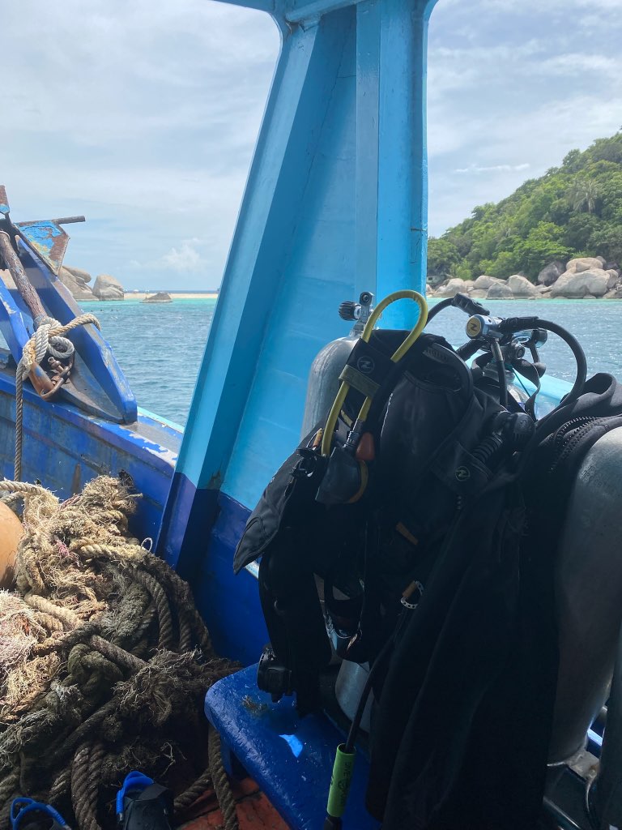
[request] Estimate the true distance between the inflator hose located at column 394, row 358 and the velcro strap located at column 366, row 369. Report lengths in m. Return JSON.
[reply] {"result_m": 0.042}
[request] will need to grip the velcro strap located at column 366, row 369, how wide is it
Report lengths in m. Return JSON.
[reply] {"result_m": 0.060}
[request] What's the camera depth reading for the painted blue beam located at column 261, row 247 in m? Return JSON.
[reply] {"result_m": 1.838}
[request] Estimate how far from the lens the velcro strap located at column 366, row 369 is. Report lengths in m. Return JSON.
[reply] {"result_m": 1.023}
